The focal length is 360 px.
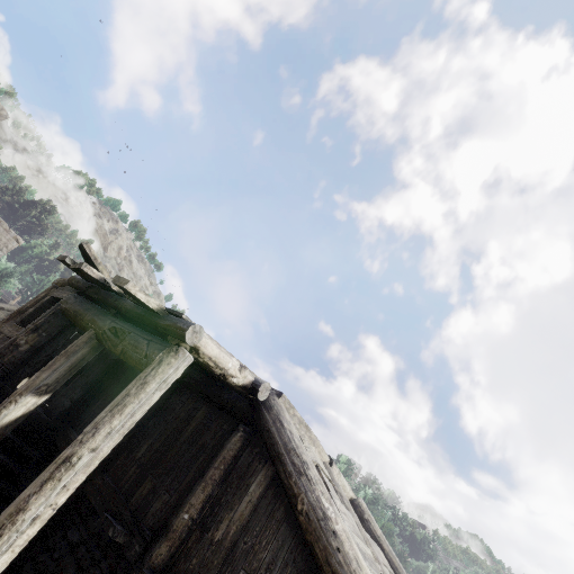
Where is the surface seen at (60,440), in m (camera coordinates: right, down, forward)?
(-5.01, 3.38, 7.92)

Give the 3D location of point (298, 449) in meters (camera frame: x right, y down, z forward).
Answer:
(0.17, 2.52, 5.68)

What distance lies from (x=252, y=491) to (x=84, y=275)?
15.8 ft

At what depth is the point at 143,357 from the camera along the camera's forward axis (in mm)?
5241

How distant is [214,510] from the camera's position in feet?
18.1

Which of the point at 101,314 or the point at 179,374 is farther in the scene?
the point at 101,314

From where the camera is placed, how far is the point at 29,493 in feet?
13.3

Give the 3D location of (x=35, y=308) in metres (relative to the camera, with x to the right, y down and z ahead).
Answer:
(-6.34, 0.55, 8.91)

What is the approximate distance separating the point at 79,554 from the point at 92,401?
138 inches

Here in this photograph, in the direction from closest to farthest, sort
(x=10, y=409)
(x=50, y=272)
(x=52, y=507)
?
(x=52, y=507)
(x=10, y=409)
(x=50, y=272)

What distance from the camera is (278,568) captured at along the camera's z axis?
4.68 m

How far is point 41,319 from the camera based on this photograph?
7751 millimetres

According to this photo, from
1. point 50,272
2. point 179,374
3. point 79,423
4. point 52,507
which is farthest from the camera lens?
point 50,272

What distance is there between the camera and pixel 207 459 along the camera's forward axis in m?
6.22

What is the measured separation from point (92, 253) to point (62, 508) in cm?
468

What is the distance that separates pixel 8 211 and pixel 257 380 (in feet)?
256

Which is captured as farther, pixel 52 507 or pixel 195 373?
pixel 195 373

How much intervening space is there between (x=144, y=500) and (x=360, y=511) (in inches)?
210

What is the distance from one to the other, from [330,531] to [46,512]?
11.0 feet

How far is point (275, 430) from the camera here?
19.5 ft

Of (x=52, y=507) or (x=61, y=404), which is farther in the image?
(x=61, y=404)

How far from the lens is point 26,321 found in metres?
8.81

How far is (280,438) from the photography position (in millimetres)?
5820
